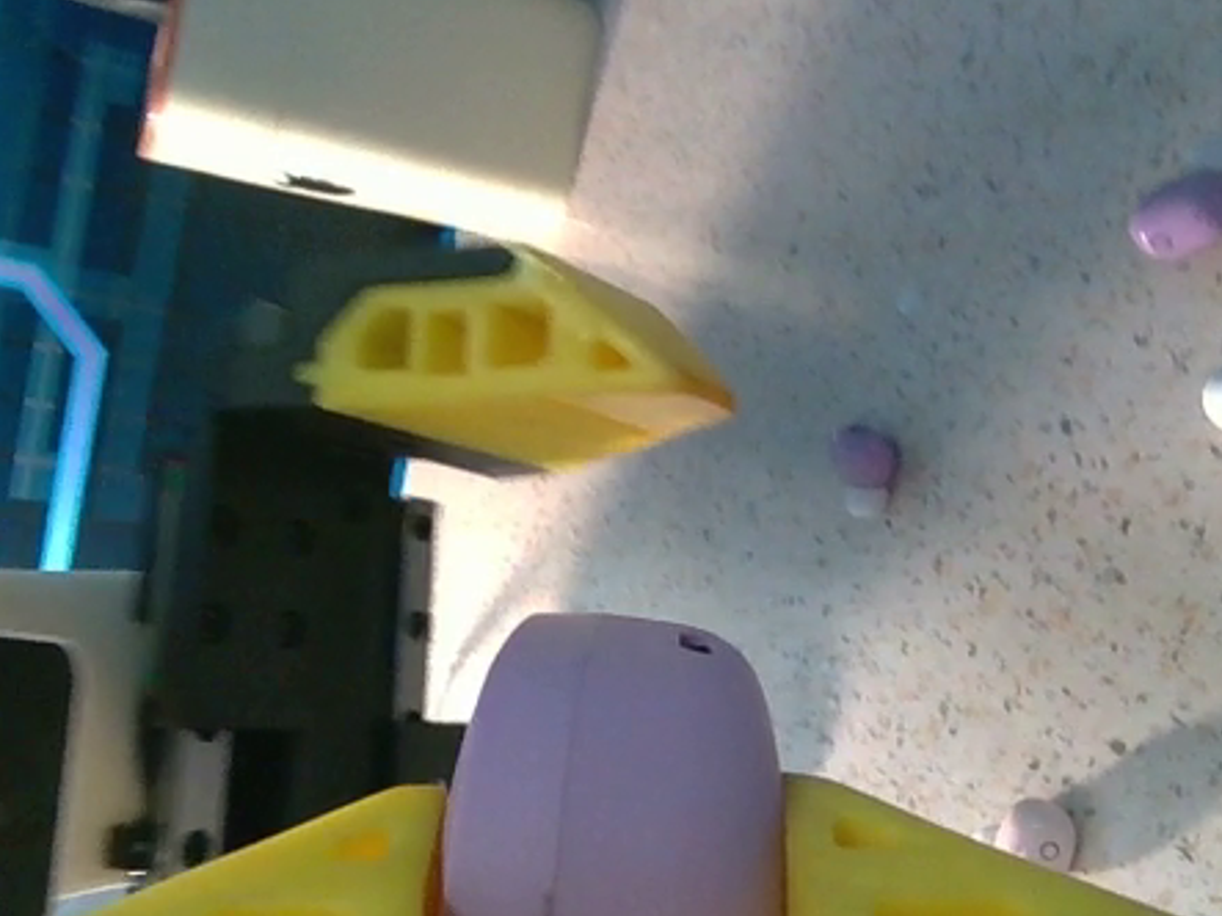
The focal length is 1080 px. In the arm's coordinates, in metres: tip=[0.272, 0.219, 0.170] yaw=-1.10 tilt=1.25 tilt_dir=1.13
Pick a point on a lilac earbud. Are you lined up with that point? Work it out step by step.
Lilac earbud: at (1190, 211)
Where the gripper would land if lowered vertically: right of the picture
Gap right in the picture ≈ -0.021 m
Gap up in the picture ≈ 0.125 m
Picture right, in the arm's axes = (cos(yaw), sin(yaw)) = (cos(-1.10), sin(-1.10)) = (0.454, -0.891)
Picture up, in the arm's axes = (-sin(yaw), cos(yaw)) = (0.891, 0.454)
Move = gap right · picture right + gap up · picture up = -0.021 · (0.454, -0.891) + 0.125 · (0.891, 0.454) = (0.102, 0.075) m
Goal = tip + move = (0.272, 0.219) + (0.102, 0.075) = (0.374, 0.294) m
Length of the move = √(0.102² + 0.075²) = 0.127 m
Lined up (within 0.02 m)? 0.127 ≥ 0.02, so no
